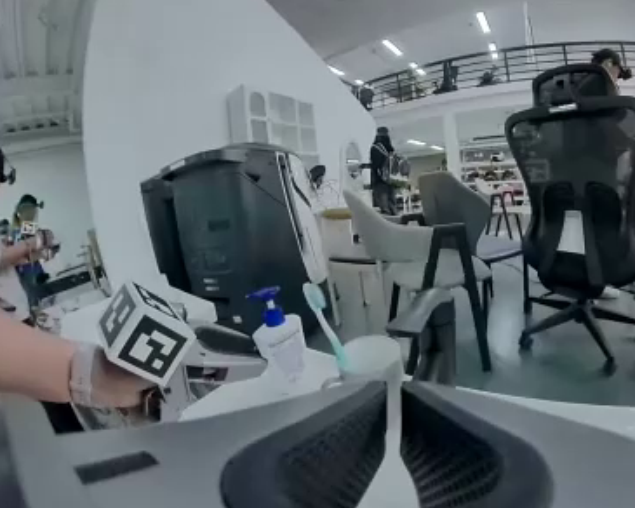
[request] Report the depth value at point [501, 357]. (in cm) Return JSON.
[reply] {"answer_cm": 90.3}
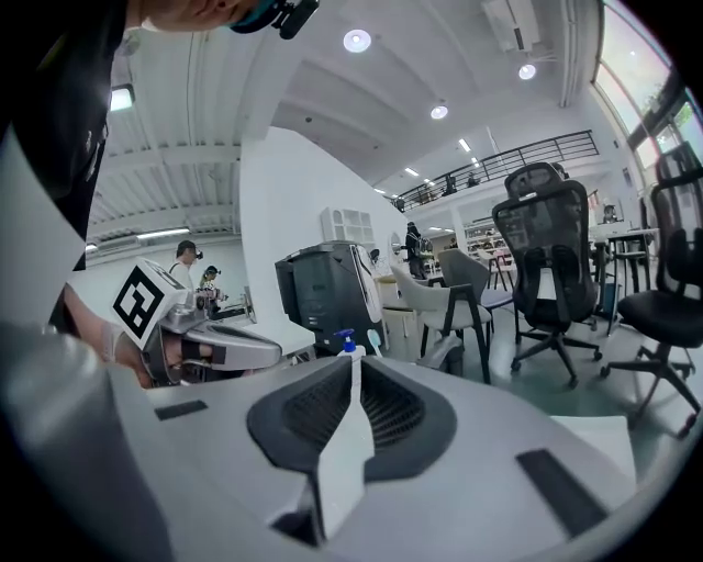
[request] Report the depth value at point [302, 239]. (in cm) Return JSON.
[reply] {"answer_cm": 246.2}
